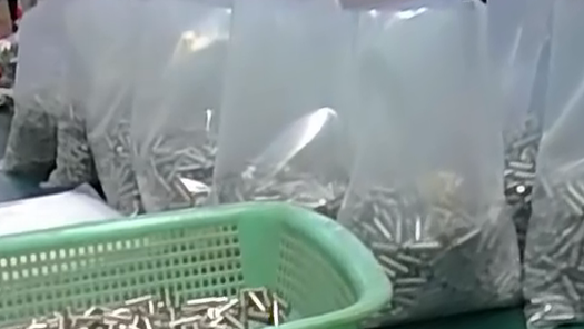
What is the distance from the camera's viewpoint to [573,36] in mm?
543

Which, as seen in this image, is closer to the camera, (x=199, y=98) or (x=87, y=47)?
(x=199, y=98)

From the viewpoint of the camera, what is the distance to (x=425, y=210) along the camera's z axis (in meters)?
0.530

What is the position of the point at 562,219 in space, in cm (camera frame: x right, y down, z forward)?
(18.5, 3.8, 52.7)

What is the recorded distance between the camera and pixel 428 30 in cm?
52.9

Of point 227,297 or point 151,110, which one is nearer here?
point 227,297

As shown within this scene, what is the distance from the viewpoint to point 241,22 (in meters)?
0.654

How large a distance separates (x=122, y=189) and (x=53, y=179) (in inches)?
6.71

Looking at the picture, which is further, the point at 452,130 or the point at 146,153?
the point at 146,153

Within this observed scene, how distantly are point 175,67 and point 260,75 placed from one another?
0.126 meters

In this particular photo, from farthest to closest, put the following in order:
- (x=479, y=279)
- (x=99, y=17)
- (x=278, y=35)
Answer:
(x=99, y=17) → (x=278, y=35) → (x=479, y=279)

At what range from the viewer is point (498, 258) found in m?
0.534

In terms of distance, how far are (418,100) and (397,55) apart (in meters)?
0.050

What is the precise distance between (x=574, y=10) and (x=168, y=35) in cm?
43.8

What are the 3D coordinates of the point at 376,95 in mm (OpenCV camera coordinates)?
(62, -51, 574)

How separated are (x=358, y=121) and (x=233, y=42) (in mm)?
149

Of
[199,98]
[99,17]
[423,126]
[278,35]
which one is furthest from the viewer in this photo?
[99,17]

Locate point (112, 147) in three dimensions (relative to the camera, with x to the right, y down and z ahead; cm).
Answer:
(-18.7, -1.8, 83.4)

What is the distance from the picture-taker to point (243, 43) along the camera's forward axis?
2.212 feet

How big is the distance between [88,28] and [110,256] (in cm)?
44.1

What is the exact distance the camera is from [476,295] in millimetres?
538

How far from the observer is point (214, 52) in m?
0.756

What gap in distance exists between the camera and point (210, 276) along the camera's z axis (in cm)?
57.1
